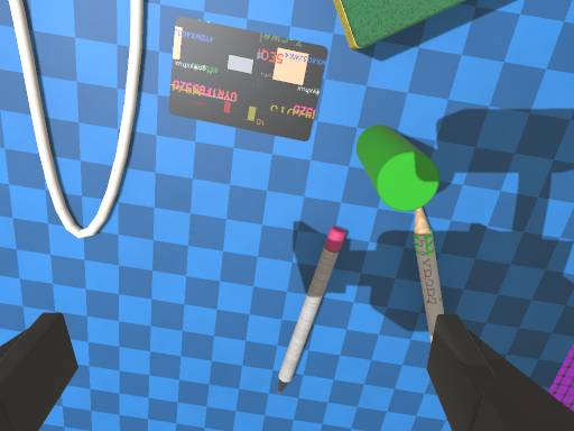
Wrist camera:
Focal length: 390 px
The estimated depth of the spot at pixel (500, 67) from the camera is 219mm.
Of the spot at pixel (166, 30) and the marker at (427, 269), the shallower in depth is the spot at pixel (166, 30).
The card at (244, 79) lies at roughly 226mm from the camera.
In this image, the depth of the pen at (311, 304) is roughly 269mm.
Taking depth into account, the spot at pixel (423, 167) and the cylinder at (397, 168) are 11mm apart.
Of the spot at pixel (352, 113) and the spot at pixel (423, 167), the lower depth value goes to the spot at pixel (423, 167).
The straight-line distance between the pen at (311, 304) and the spot at pixel (385, 109) is 136mm.
